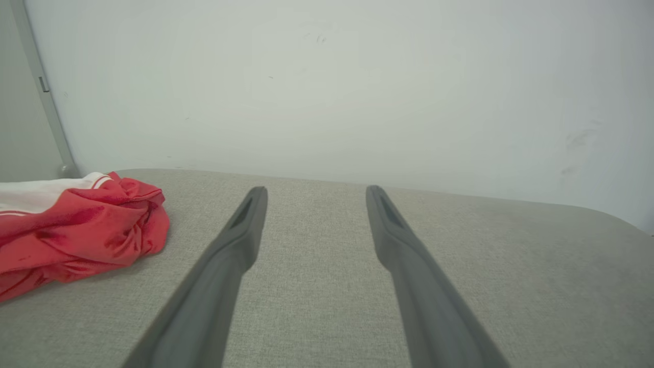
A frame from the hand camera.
- Please report the distance between the lens and the spot at 426,89. Measure in centimetres.
- Its depth is about 60.7 centimetres.
- What's the distance to the spot at 440,118 from the camera position? Measure in centimetres.
- Its depth is about 63.8 centimetres.
- is the camera less than 4 centimetres away from the spot at 206,294
Answer yes or no.
- no
- Is the spot at 66,127 more than 30 centimetres from where the picture was taken? Answer yes or no.
- yes
- Find the distance between the spot at 197,272 and the spot at 440,118. Measure in centimetres.
- My estimate is 67.9 centimetres.
